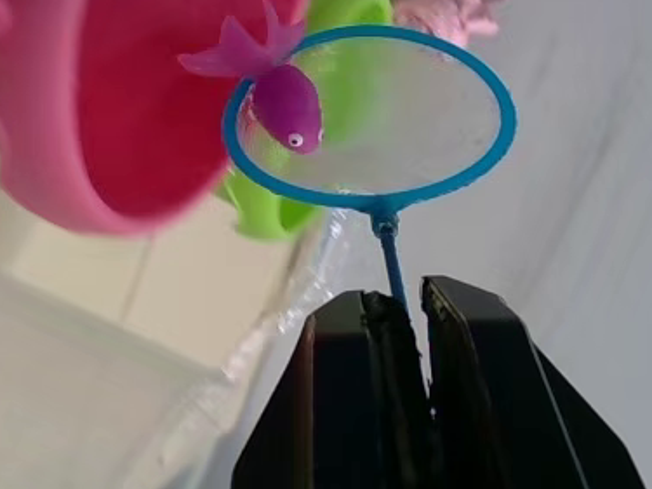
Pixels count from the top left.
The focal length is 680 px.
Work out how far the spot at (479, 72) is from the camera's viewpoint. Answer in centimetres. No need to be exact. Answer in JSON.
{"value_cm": 19}
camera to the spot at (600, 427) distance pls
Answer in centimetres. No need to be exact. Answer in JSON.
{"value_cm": 6}
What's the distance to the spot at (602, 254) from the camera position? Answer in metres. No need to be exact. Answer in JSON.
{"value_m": 0.70}
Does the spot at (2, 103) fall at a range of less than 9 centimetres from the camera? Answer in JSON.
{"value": false}
